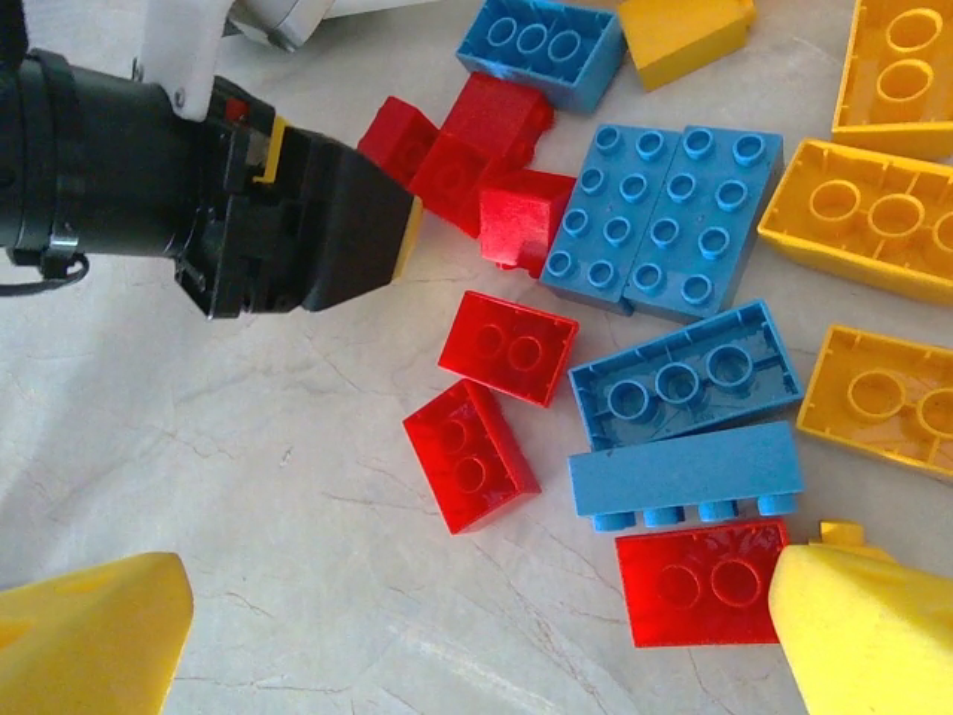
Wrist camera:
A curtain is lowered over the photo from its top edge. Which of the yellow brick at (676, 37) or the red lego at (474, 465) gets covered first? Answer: the yellow brick
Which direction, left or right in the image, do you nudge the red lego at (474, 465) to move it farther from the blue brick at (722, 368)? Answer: left
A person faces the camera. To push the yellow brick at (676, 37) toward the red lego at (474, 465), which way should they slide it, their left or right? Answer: right
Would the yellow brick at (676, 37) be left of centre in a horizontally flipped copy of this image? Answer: yes
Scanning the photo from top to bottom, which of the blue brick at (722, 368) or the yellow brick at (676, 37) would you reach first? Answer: the yellow brick
